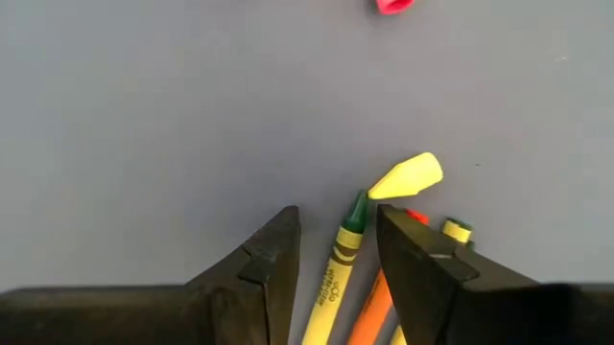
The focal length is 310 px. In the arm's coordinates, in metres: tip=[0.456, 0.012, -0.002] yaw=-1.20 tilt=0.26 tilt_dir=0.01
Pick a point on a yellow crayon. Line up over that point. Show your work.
Yellow crayon: at (337, 264)
Where the gripper would land: (336, 224)
Error right in the image ~ 0.000 m
Error up in the image ~ -0.013 m
Image right, in the arm's axes = (cos(yaw), sin(yaw)) = (cos(-1.20), sin(-1.20)) = (0.362, -0.932)
Image up, in the arm's axes = (-sin(yaw), cos(yaw)) = (0.932, 0.362)
Move = error right * image right + error up * image up = 0.000 * (0.362, -0.932) + (-0.013) * (0.932, 0.362) = (-0.012, -0.005) m
Goal = tip + move = (0.456, 0.012) + (-0.012, -0.005) = (0.444, 0.007) m
Length of the move = sqrt((-0.012)**2 + (-0.005)**2) = 0.013 m
Already lined up (within 0.02 m)? 0.013 < 0.02, so yes
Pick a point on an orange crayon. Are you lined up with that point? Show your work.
Orange crayon: at (367, 310)
Where the gripper would land: (336, 224)
Error right in the image ~ 0.012 m
Error up in the image ~ -0.033 m
Image right, in the arm's axes = (cos(yaw), sin(yaw)) = (cos(-1.20), sin(-1.20)) = (0.362, -0.932)
Image up, in the arm's axes = (-sin(yaw), cos(yaw)) = (0.932, 0.362)
Move = error right * image right + error up * image up = 0.012 * (0.362, -0.932) + (-0.033) * (0.932, 0.362) = (-0.026, -0.023) m
Goal = tip + move = (0.456, 0.012) + (-0.026, -0.023) = (0.430, -0.011) m
Length of the move = sqrt((-0.026)**2 + (-0.023)**2) = 0.035 m
Lined up (within 0.02 m)? 0.035 >= 0.02, so no
